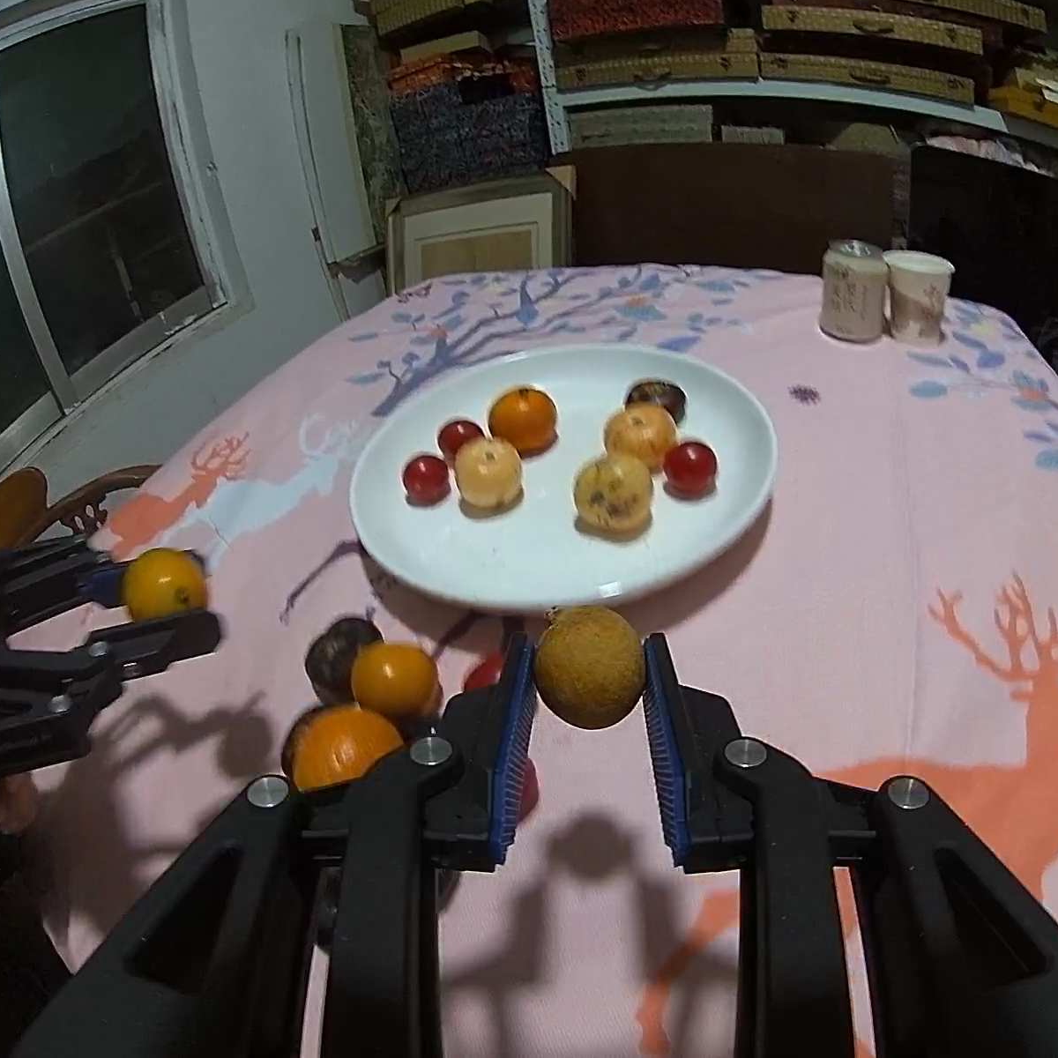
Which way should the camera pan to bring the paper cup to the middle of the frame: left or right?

Right.

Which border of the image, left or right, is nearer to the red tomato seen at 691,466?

Right.

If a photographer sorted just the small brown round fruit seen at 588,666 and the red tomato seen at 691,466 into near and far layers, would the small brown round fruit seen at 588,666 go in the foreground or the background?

The foreground.

